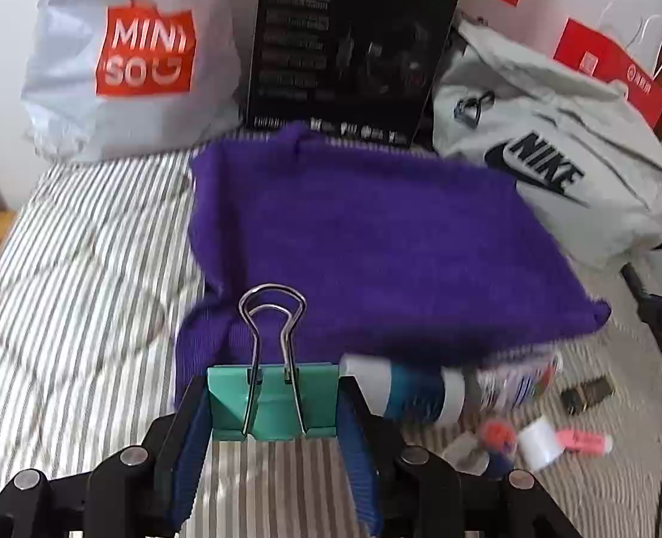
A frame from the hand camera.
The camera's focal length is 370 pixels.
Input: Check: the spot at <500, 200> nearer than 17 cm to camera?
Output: nope
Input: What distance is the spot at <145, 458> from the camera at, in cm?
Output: It's 6.4 cm away.
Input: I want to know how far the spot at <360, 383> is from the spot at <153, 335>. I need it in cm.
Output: roughly 13.5 cm
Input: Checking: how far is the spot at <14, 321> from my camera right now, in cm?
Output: About 18.9 cm from the camera.
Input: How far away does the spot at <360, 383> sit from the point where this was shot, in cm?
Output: Around 18.9 cm.
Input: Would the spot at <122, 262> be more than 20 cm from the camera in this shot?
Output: yep
